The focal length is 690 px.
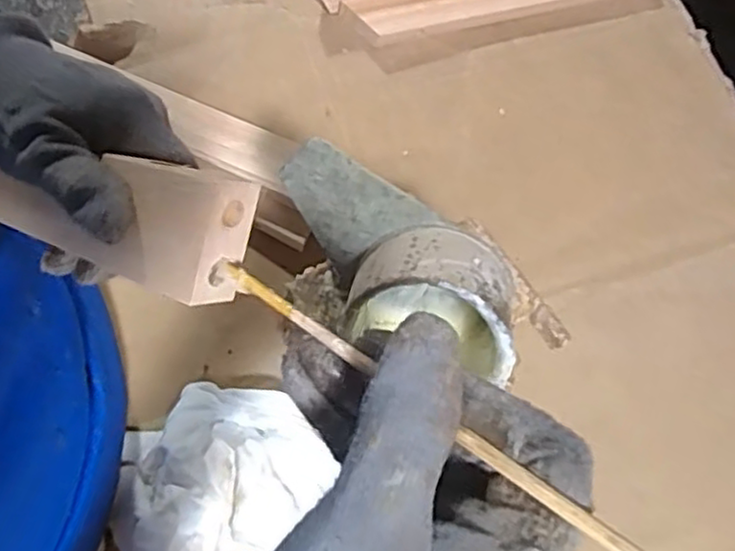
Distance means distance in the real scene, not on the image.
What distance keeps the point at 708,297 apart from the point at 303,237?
1.043ft

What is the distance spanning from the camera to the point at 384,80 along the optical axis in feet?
1.929

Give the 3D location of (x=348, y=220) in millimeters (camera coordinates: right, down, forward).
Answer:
(-12, -30, 368)

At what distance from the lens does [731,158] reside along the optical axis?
0.612 metres

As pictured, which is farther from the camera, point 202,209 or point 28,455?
point 28,455

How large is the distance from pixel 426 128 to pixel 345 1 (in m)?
0.131

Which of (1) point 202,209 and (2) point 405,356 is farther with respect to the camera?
(1) point 202,209

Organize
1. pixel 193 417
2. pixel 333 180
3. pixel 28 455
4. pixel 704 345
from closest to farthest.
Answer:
1. pixel 28 455
2. pixel 333 180
3. pixel 193 417
4. pixel 704 345

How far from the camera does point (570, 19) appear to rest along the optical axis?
629mm

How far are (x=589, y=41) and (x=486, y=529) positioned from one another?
54.6 cm

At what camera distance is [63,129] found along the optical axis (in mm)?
256

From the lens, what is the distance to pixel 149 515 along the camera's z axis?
436mm

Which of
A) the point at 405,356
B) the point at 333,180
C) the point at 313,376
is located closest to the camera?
the point at 405,356

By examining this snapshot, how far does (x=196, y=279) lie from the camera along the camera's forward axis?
0.237 metres

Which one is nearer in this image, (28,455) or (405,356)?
(405,356)

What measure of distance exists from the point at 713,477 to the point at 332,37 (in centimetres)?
44.4

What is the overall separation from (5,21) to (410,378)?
0.234 m

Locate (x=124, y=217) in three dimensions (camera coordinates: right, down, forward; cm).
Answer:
(-8.7, -2.1, 23.8)

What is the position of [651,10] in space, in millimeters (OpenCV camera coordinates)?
(253, -243, 642)

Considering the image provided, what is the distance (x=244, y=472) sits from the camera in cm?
45.3

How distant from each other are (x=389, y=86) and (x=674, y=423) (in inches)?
13.29

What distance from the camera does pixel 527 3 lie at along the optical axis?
61.4 centimetres

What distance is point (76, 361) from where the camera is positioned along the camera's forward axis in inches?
14.29
